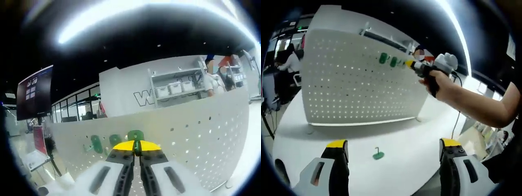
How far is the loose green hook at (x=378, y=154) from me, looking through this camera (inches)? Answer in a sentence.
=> It's about 10.7 inches away.
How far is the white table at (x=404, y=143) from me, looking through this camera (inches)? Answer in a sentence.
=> It's about 14.8 inches away.
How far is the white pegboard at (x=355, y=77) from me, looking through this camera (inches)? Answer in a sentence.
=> It's about 11.1 inches away.
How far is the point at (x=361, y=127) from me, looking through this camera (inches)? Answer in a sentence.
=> It's about 15.2 inches away.
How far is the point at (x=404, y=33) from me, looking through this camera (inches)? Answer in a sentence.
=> It's about 103.8 inches away.
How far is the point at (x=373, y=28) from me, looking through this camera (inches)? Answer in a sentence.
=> It's about 79.5 inches away.
